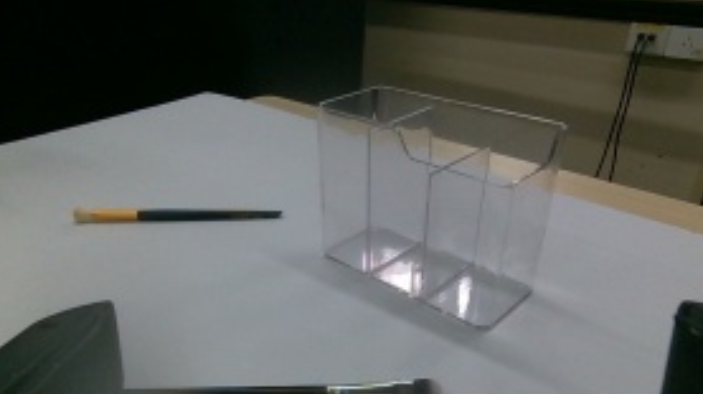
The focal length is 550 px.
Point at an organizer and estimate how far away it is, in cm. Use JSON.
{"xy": [475, 151], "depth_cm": 31.5}
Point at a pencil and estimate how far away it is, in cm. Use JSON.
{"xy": [87, 214], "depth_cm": 41.4}
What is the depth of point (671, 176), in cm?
138.0
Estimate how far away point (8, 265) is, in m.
0.37
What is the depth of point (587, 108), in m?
1.43
